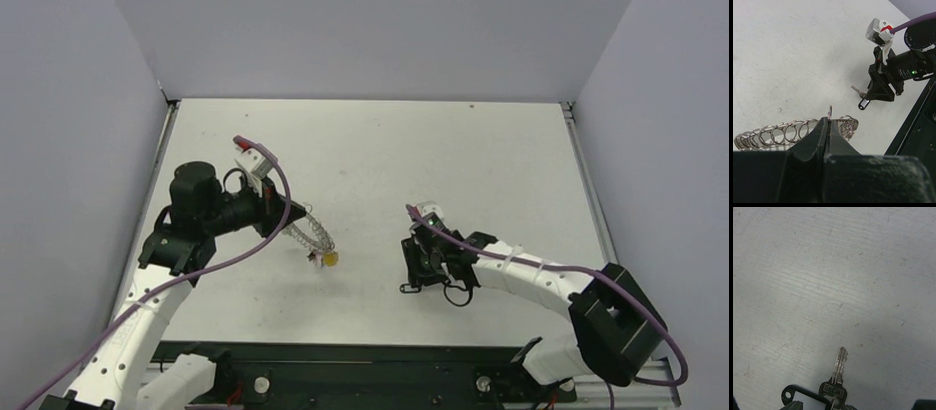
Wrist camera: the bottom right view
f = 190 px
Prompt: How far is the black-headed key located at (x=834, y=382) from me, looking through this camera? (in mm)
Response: about 160 mm

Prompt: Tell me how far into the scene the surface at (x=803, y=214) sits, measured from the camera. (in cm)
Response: about 16.7 cm

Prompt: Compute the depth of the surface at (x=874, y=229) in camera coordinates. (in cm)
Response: about 16.0 cm

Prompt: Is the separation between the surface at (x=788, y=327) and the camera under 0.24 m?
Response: yes

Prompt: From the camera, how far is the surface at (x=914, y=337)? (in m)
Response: about 0.155 m

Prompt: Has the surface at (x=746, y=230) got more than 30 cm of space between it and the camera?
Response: no

